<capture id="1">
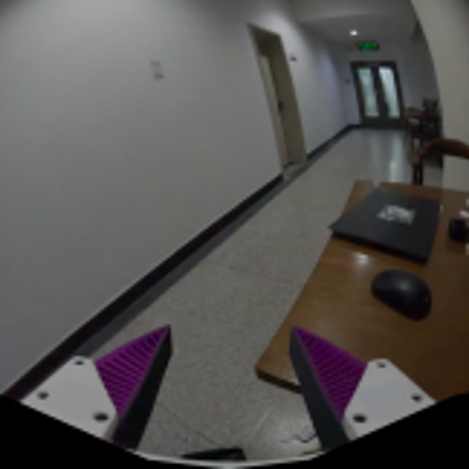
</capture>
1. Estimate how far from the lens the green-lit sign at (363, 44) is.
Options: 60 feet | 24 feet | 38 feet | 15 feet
15 feet
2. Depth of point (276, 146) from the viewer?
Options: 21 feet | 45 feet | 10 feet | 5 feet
10 feet
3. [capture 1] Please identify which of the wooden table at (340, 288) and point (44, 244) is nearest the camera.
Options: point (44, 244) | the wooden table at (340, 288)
the wooden table at (340, 288)
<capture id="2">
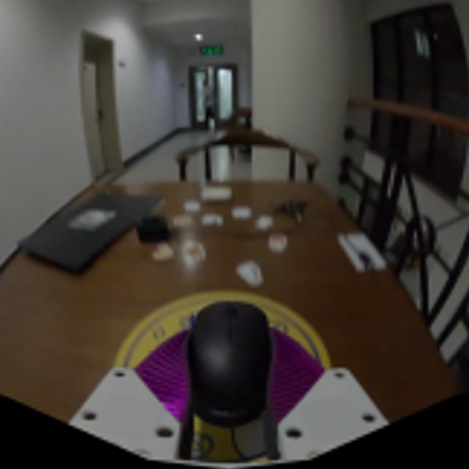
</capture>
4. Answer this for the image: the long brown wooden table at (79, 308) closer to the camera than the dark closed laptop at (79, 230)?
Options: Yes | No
Yes
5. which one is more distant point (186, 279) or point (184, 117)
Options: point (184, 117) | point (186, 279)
point (184, 117)
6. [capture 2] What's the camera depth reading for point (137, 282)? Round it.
1 foot
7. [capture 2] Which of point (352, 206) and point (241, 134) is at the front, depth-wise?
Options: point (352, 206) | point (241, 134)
point (241, 134)
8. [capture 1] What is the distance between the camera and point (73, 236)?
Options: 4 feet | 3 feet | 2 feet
4 feet
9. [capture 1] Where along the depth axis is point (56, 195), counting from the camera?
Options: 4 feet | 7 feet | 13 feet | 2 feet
4 feet
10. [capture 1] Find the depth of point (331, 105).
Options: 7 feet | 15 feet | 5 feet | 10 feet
15 feet
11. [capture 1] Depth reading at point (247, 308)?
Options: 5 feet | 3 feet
5 feet
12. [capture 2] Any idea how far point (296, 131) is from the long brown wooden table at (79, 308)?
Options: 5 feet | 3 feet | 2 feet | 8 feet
5 feet
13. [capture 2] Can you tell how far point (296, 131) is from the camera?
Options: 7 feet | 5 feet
5 feet
